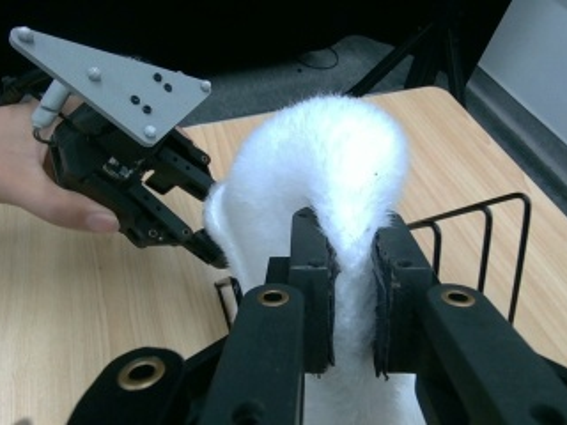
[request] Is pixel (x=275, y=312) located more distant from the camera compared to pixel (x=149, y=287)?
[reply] no
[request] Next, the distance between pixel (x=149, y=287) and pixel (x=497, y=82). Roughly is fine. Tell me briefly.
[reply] ~1.60 meters
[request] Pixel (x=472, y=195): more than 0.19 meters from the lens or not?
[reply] yes
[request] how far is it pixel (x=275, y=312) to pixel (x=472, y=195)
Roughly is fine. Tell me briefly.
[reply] Close to 0.42 meters.
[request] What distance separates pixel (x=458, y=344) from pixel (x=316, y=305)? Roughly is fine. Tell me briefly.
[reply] Roughly 0.03 meters in a straight line.
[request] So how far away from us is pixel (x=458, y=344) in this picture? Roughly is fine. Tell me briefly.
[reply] Roughly 0.06 meters from the viewpoint.
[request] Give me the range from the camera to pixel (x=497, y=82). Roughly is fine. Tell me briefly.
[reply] Looks like 1.47 meters.
